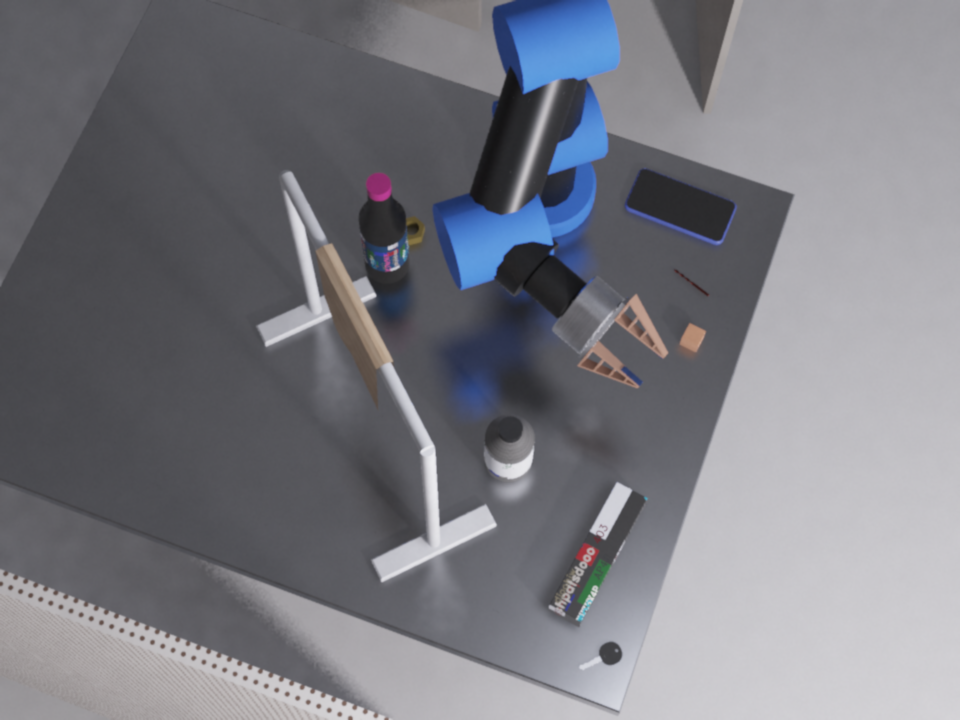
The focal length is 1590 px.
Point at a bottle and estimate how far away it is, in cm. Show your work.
Pixel: (508, 448)
Edges: (484, 446), (532, 450)
Apparent size = √((532 - 484)² + (450 - 446)²) = 48 px
True size ≈ 5.9 cm
Distance = focal length · true size / apparent size = 1590 · 5.9 / 48 = 195.4 cm
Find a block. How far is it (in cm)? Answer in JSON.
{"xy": [692, 337], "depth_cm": 207.5}
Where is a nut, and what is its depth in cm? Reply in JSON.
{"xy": [417, 225], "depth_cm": 214.3}
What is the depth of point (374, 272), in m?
2.10
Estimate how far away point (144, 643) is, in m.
1.44
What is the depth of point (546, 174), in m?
1.87
